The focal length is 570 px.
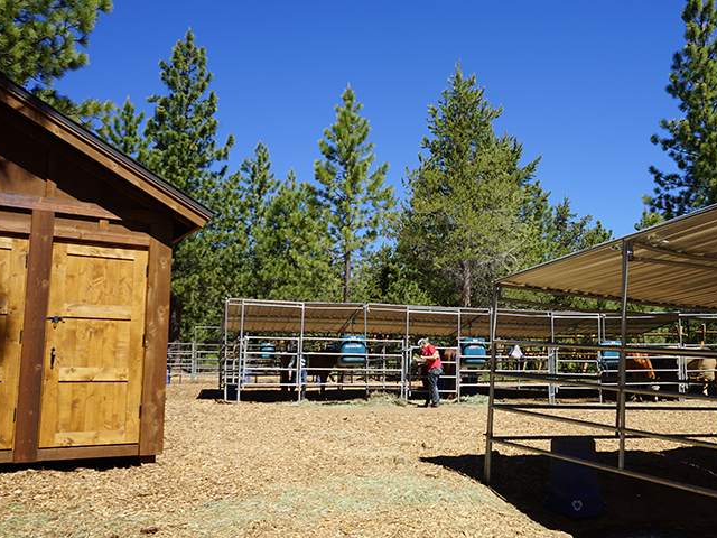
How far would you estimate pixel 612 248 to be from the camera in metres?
5.99

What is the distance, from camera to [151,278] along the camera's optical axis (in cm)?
727

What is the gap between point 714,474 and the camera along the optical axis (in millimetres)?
7742

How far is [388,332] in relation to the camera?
20.6m

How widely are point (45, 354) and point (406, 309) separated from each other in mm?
9839

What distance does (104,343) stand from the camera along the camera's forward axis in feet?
23.0

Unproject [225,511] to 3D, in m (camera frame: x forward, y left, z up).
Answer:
(5.50, 1.28, -2.34)

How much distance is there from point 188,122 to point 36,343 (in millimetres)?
24832

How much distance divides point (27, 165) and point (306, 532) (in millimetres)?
5258

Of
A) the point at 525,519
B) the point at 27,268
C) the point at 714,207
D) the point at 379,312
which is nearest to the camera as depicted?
the point at 714,207

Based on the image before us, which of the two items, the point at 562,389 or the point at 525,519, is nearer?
the point at 525,519

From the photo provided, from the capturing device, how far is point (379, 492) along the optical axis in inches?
241

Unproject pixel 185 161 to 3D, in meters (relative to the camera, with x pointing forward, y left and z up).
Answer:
(28.72, 8.69, 5.38)

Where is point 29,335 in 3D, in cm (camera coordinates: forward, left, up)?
(663, 378, -77)

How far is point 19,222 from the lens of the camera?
6.69 meters

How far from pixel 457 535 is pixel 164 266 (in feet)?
15.6

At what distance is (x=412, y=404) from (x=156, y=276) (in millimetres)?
9360

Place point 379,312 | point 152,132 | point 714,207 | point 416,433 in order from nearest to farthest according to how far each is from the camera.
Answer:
point 714,207 < point 416,433 < point 379,312 < point 152,132

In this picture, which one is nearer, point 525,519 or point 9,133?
point 525,519

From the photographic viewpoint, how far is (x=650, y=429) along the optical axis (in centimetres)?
1092

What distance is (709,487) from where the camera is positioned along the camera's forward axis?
7144mm

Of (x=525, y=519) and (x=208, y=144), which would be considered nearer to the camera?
(x=525, y=519)

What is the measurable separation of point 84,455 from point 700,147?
23.5 meters
